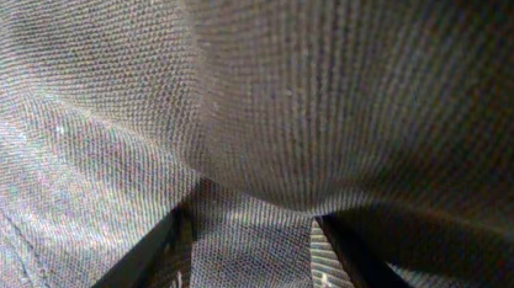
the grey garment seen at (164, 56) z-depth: 82 mm
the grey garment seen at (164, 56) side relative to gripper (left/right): Left
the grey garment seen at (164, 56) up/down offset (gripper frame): Up 43 mm
